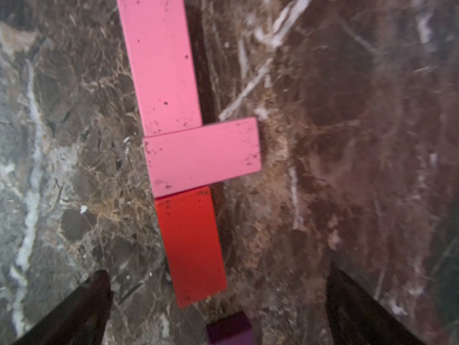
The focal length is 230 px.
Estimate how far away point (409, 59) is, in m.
0.169
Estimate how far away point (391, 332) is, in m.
0.063
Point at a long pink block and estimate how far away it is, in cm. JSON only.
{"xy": [159, 61], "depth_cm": 10.7}
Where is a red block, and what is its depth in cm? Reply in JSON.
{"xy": [191, 244], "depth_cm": 12.6}
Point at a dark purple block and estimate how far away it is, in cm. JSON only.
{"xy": [231, 332], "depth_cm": 14.5}
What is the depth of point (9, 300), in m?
0.116
